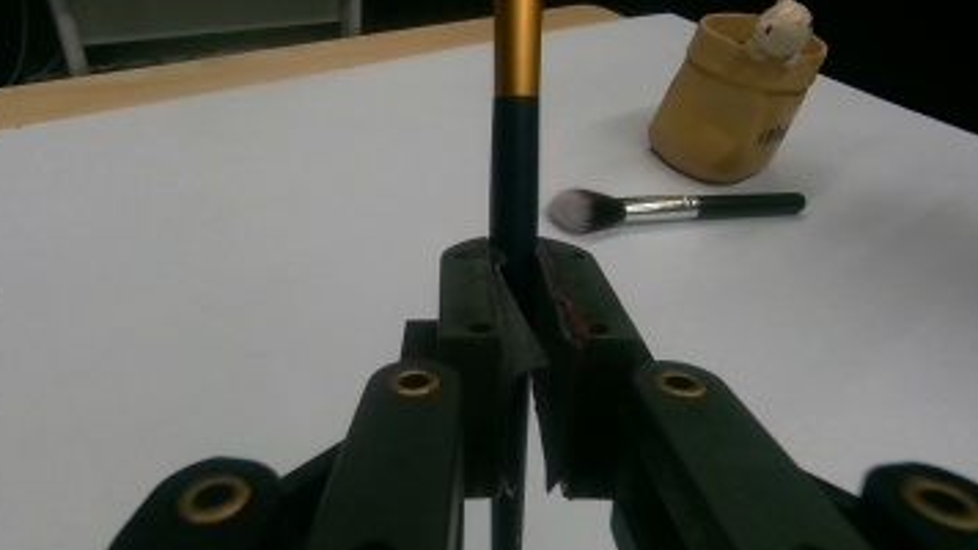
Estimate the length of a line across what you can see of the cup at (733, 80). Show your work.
Physical size ≈ 6.9 cm
Edge pixels: (685, 56), (796, 111)
Size in the image = √((796 - 685)² + (111 - 56)²) = 124 px
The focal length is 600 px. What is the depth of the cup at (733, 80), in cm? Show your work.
Distance from the camera = focal length · physical size / size in the image = 600 · 6.9 / 124 = 33.4 cm
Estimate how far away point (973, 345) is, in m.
0.273
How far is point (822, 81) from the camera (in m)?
0.530
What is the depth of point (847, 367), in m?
0.251
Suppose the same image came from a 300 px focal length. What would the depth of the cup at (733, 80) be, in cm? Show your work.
Distance from the camera = focal length · physical size / size in the image = 300 · 6.9 / 124 = 16.7 cm
